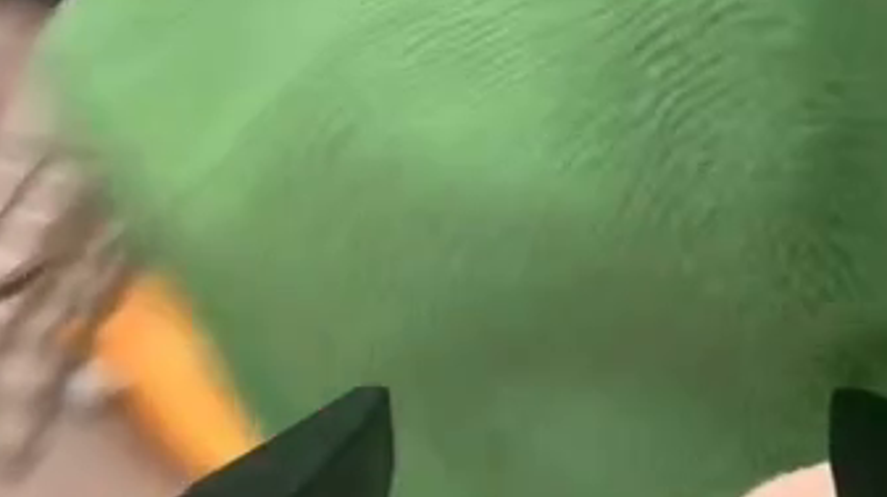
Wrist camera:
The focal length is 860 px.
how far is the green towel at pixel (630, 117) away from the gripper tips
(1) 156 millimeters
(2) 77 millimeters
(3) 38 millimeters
3
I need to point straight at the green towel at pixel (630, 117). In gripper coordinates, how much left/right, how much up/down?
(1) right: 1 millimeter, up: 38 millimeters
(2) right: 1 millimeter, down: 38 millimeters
1
